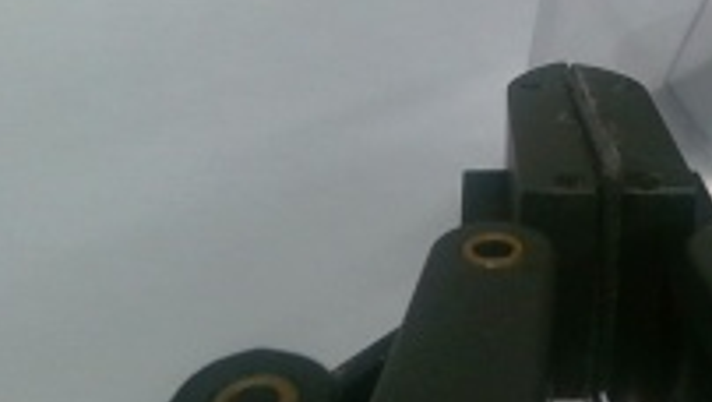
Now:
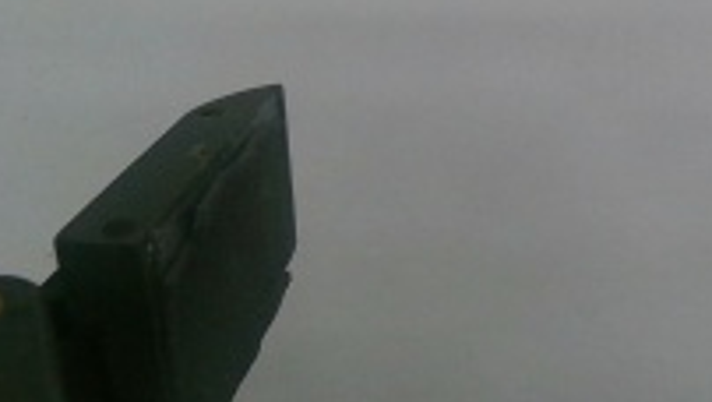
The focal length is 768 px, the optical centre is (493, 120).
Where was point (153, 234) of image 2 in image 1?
on the gripper
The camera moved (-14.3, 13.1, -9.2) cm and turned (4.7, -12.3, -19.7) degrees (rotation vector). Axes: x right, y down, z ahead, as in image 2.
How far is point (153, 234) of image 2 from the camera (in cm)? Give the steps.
Match in image 1: it moves with the camera, so can't triangulate
Depth ≈ 6.4 cm
